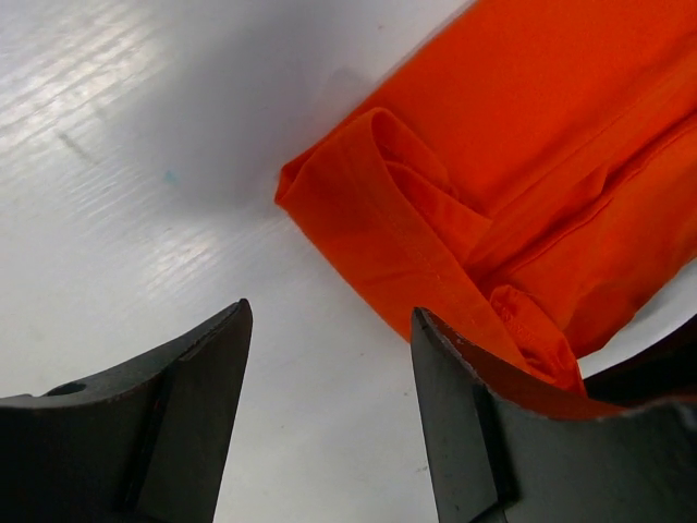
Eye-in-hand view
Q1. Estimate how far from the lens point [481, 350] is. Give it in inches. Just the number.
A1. 4.1

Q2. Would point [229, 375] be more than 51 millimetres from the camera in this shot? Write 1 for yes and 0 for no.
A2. 1

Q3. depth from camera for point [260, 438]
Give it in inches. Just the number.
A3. 10.0

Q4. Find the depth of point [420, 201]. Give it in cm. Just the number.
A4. 19.0

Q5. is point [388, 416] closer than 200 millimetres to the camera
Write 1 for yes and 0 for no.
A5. 0

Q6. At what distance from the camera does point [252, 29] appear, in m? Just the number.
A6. 0.157

